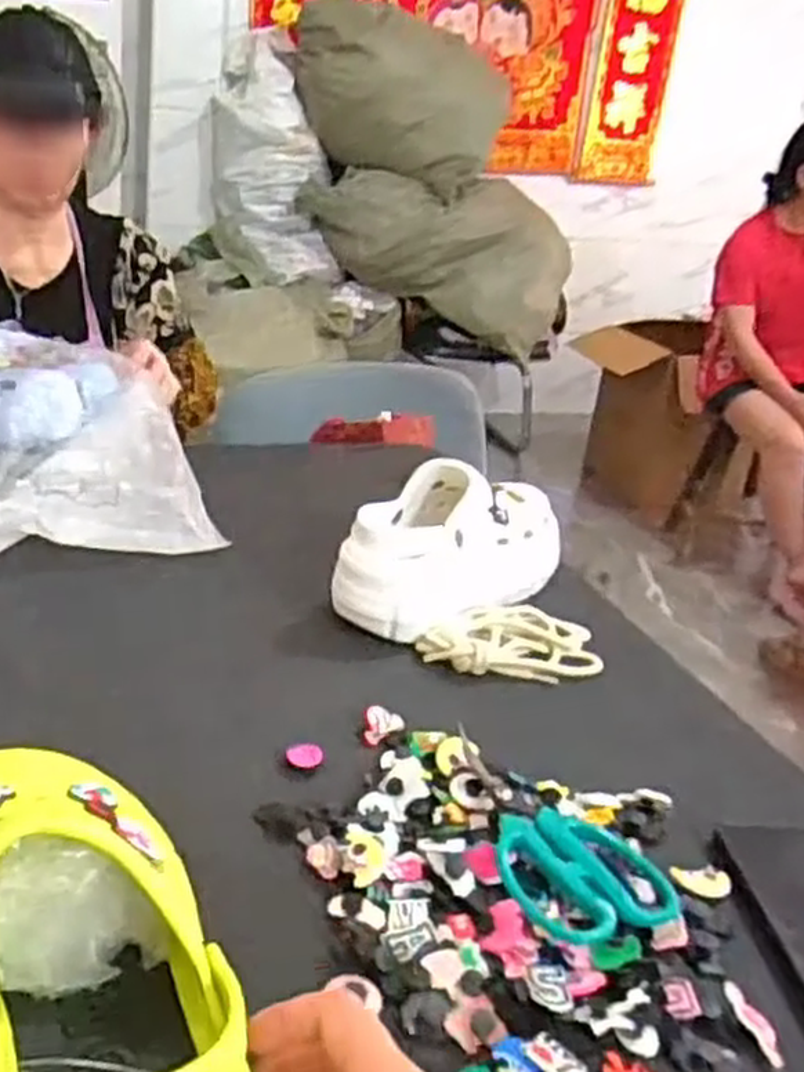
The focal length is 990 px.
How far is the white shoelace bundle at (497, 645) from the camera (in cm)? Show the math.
Edges: (413, 644), (604, 665)
Real span parallel to the image plane ≈ 15.2 cm
Apparent span = sqrt((604 - 413)^2 + (665 - 644)^2) = 192 px
Distance = focal length * real span / apparent span = 990 * 15.2 / 192 = 78.4 cm
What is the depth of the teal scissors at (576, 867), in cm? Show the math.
Edges: (493, 843), (680, 919)
Real span parallel to the image plane ≈ 10.8 cm
Apparent span = sqrt((680 - 493)^2 + (919 - 843)^2) = 202 px
Distance = focal length * real span / apparent span = 990 * 10.8 / 202 = 52.9 cm
